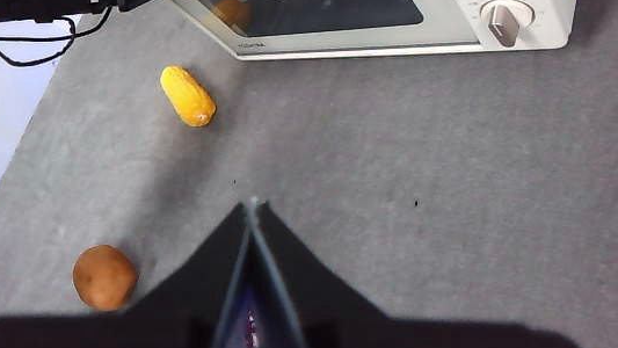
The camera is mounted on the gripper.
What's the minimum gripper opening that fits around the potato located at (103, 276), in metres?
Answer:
~0.072 metres.
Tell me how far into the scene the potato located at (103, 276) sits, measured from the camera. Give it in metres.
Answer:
~0.585 metres.
